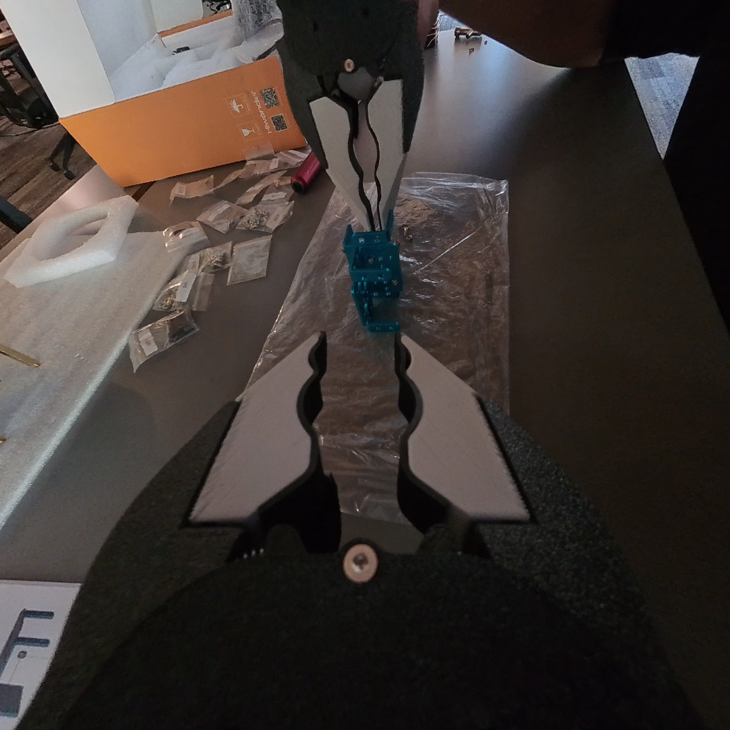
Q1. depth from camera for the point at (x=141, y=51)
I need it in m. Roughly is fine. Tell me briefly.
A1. The z-distance from the camera to the point at (x=141, y=51) is 0.49 m.

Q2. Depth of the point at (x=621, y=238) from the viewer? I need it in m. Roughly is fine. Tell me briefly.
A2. The point at (x=621, y=238) is at a depth of 0.22 m.

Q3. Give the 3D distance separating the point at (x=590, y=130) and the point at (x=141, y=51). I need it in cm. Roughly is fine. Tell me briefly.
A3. Taking depth into account, the point at (x=590, y=130) and the point at (x=141, y=51) are 67 cm apart.

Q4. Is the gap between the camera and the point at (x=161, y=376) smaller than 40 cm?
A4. yes

